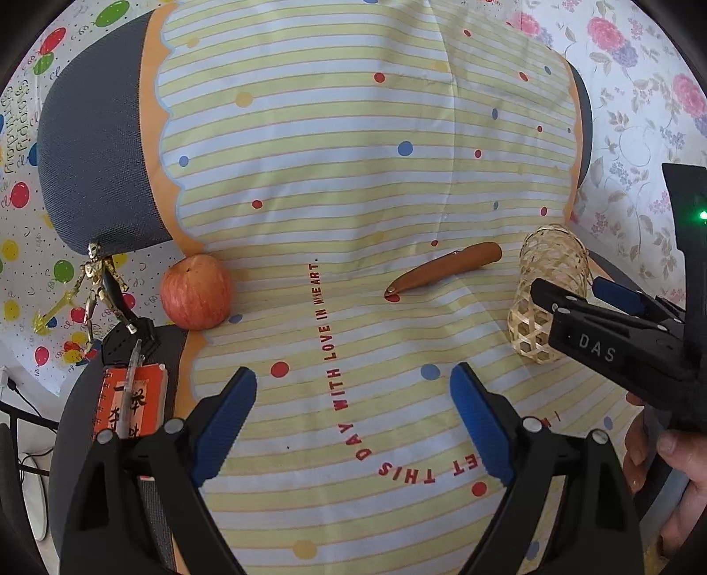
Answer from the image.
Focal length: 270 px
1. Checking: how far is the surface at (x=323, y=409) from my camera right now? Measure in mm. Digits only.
181
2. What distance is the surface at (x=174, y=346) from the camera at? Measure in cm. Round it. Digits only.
23
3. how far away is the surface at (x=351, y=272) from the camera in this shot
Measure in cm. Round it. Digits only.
30
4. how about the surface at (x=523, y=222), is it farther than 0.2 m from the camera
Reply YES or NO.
YES.
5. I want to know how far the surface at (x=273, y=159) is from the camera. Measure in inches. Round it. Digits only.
8
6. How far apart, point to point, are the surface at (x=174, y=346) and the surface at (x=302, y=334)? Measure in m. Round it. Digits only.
0.13
